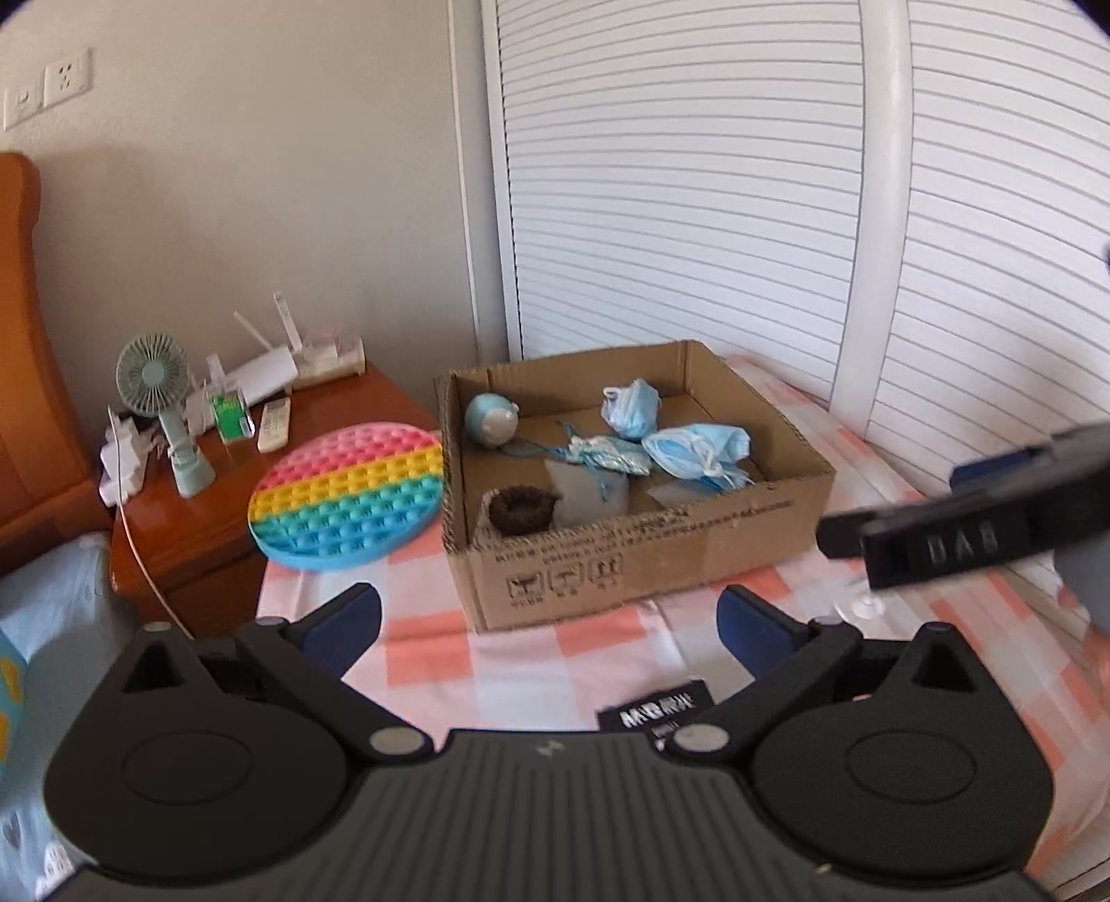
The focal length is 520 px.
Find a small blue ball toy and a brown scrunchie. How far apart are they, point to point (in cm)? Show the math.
Small blue ball toy: at (490, 419), depth: about 44.2 cm
Brown scrunchie: at (519, 511), depth: about 38.0 cm
Gap in the image plane: about 7.9 cm
Depth gap = 44.2 - 38.0 = 6.2 cm
Total distance = sqrt(gap in the image plane^2 + depth gap^2) = sqrt(7.9^2 + 6.2^2) = 10.0 cm
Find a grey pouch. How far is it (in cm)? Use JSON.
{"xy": [587, 493], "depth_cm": 37.4}
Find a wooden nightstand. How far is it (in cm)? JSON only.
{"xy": [329, 402], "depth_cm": 72.2}
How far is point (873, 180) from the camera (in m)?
0.363
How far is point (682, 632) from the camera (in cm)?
31.2
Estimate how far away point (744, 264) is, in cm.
57.9
